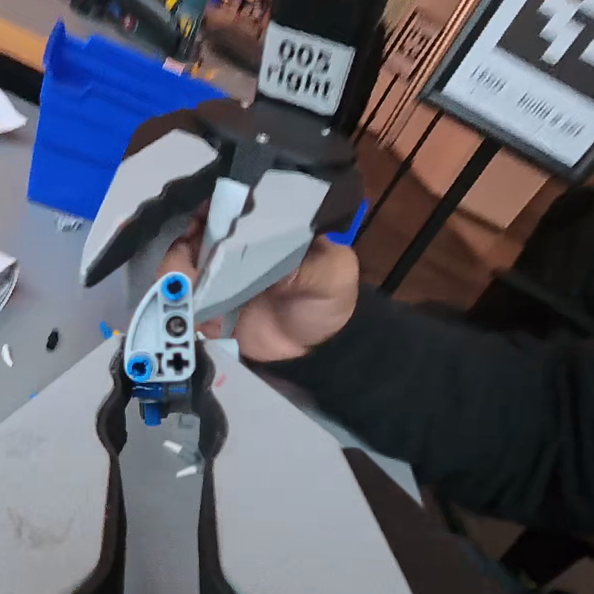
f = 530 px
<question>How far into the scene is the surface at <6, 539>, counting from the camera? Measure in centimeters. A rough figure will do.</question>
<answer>6cm</answer>
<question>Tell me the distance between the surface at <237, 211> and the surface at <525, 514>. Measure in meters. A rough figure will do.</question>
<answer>0.33m</answer>
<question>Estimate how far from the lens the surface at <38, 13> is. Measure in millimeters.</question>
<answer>699mm</answer>
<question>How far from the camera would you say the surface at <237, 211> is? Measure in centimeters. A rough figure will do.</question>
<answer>25cm</answer>
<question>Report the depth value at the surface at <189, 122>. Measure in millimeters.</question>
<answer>246mm</answer>
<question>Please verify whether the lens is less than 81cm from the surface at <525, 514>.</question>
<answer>yes</answer>
